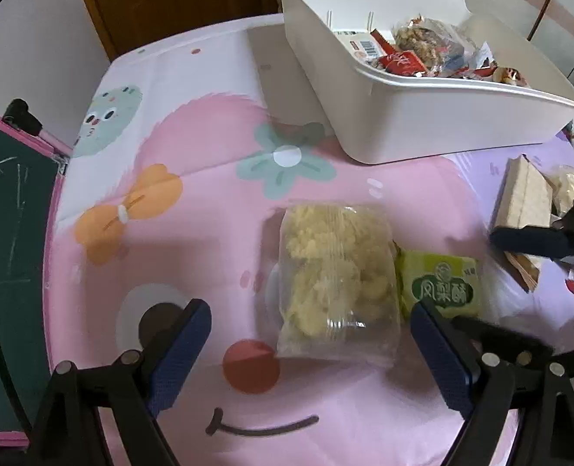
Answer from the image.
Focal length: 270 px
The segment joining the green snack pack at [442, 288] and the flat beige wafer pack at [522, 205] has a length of 12 centimeters.
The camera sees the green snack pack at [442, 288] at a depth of 13 centimeters.
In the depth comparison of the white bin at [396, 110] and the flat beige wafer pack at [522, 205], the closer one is the white bin.
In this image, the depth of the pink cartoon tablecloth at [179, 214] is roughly 18 centimeters.
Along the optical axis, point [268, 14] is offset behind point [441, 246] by 85 centimeters.
